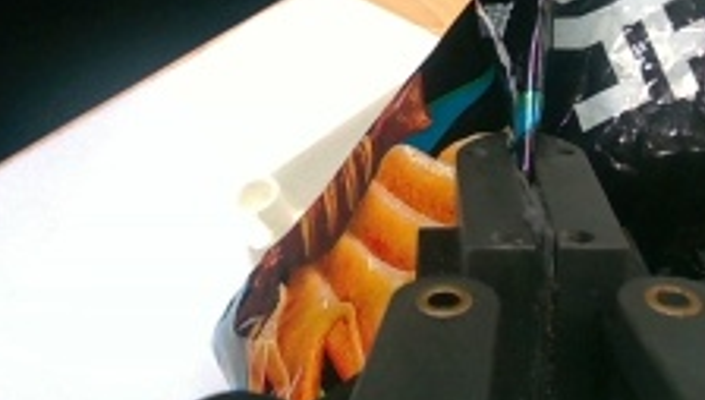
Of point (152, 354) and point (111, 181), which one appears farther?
point (111, 181)

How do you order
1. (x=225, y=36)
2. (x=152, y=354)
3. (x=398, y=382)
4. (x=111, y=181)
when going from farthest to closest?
(x=225, y=36)
(x=111, y=181)
(x=152, y=354)
(x=398, y=382)

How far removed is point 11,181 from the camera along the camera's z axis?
46.1 centimetres

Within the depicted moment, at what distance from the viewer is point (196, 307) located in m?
0.344

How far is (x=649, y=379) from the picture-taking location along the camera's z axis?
6.0 cm

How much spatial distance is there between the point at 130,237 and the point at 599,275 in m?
0.348

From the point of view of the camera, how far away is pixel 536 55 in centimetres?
10.7

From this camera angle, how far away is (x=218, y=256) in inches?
14.23

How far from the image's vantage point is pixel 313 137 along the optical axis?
1.327ft

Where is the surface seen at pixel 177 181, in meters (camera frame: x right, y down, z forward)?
(-0.098, -0.012, 0.413)

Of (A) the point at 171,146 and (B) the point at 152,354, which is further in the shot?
(A) the point at 171,146

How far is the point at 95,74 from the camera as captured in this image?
3.908 feet

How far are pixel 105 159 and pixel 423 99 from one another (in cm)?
35.2

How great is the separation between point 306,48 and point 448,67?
34.9 centimetres

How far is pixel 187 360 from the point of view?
324mm

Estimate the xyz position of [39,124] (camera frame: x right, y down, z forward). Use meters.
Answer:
(-0.501, -0.126, 1.189)

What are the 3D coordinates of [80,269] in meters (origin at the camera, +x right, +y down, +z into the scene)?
(-0.140, 0.035, 0.386)

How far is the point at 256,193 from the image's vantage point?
26.5 cm

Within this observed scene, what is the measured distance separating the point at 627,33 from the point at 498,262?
5.5cm

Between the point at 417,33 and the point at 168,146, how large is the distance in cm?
17.2

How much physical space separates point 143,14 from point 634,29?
1180 mm

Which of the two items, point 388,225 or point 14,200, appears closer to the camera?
point 388,225

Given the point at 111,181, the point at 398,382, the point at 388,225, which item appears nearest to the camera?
the point at 398,382
